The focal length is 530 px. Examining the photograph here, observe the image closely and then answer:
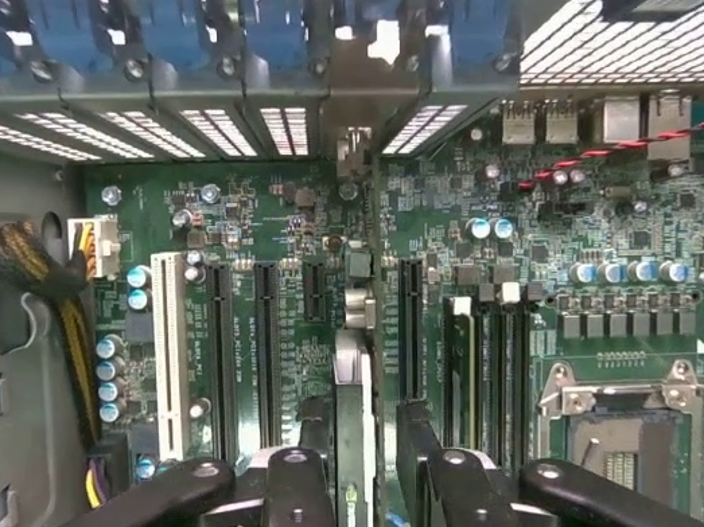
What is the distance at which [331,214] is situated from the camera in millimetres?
228

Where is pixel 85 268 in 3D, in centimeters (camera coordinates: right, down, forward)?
(-9.4, 0.2, 18.3)

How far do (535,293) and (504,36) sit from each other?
0.424 ft

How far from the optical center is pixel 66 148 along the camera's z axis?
0.177 meters

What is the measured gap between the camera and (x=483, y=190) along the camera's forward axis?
0.761ft

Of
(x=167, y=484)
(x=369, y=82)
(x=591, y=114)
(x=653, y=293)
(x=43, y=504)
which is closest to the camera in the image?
(x=167, y=484)

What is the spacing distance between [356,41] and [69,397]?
187 mm

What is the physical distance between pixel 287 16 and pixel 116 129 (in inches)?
2.87

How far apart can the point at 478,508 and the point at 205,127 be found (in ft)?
0.398

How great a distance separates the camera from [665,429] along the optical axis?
0.793 feet

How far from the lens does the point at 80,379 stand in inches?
8.49

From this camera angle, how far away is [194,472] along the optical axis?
98 millimetres

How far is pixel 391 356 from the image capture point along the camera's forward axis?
23.2 centimetres

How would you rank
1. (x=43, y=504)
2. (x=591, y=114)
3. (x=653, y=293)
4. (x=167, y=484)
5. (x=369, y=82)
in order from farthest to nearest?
(x=653, y=293) → (x=591, y=114) → (x=43, y=504) → (x=369, y=82) → (x=167, y=484)

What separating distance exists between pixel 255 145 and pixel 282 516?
137 mm

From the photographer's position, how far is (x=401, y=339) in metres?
0.231

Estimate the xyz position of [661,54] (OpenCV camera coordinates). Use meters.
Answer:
(0.094, -0.064, 0.163)

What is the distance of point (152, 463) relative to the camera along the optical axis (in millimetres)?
223

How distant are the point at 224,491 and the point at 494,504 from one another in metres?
0.048

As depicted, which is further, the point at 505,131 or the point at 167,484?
the point at 505,131

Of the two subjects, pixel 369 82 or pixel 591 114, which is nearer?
pixel 369 82

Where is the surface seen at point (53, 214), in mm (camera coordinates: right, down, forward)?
(-119, -20, 205)

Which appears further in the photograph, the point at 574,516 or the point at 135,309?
the point at 135,309
